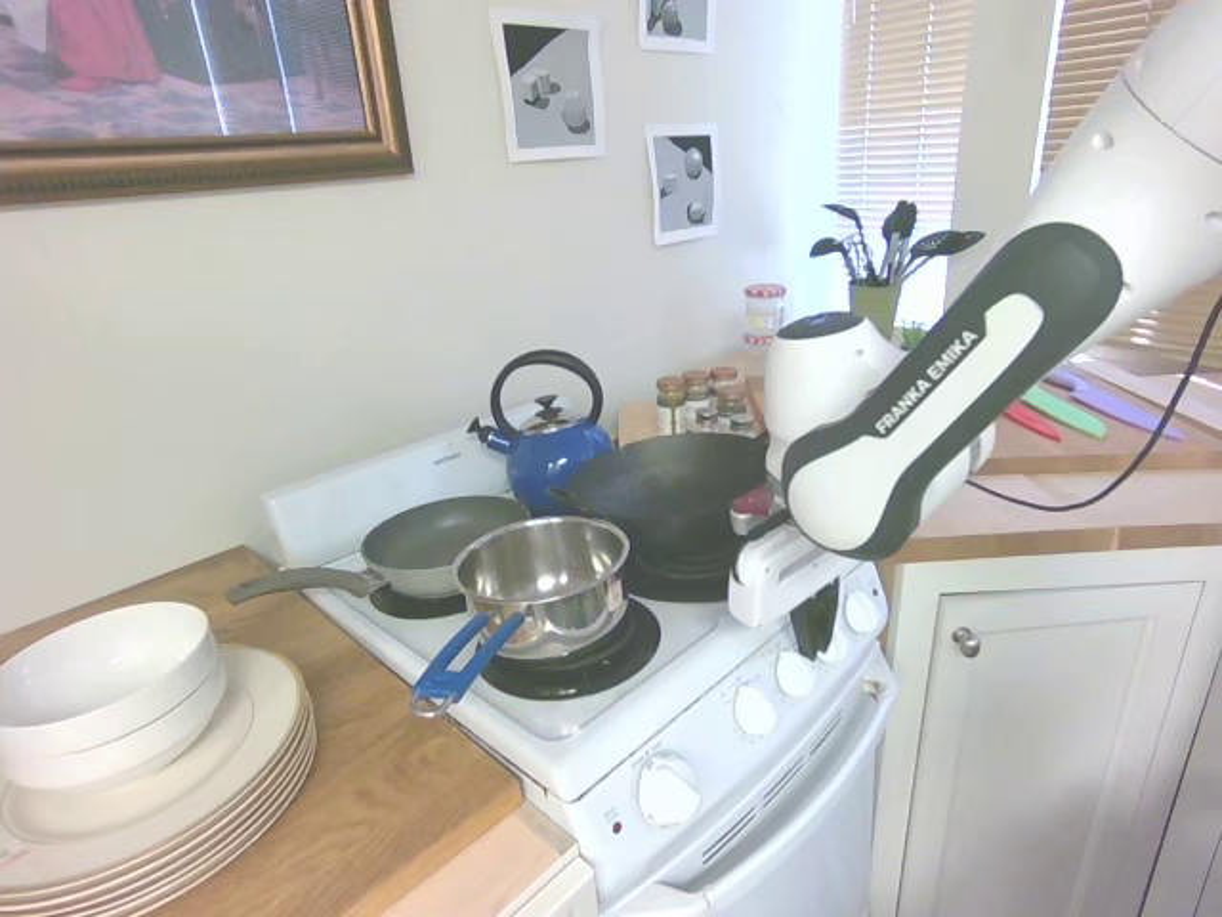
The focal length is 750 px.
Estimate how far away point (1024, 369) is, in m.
0.396
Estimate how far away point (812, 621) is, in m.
0.719
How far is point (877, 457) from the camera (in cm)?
46.6
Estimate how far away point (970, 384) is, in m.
0.416
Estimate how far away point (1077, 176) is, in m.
0.378
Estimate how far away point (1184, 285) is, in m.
0.379
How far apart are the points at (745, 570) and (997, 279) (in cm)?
32.1
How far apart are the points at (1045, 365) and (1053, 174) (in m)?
0.100
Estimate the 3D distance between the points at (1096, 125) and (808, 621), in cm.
47.7
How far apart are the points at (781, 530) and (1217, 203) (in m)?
0.377
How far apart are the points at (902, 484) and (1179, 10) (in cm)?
26.3
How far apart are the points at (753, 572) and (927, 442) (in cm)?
22.6
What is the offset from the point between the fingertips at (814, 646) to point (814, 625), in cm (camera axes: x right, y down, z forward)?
-1.0, -2.9, -3.6
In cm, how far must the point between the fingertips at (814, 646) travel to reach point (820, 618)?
5.0
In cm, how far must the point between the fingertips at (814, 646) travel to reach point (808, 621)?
5.2
